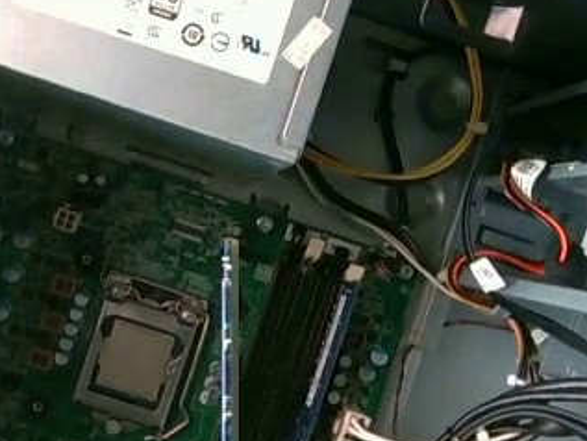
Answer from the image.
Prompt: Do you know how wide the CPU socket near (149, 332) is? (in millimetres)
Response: About 49 millimetres.

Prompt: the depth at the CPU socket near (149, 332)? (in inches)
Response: The camera is 13.8 inches from the CPU socket near (149, 332).

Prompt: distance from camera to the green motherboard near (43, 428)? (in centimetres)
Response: I'd estimate 35.3 centimetres.

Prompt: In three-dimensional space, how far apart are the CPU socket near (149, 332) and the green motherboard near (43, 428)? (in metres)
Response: Close to 0.070 metres.

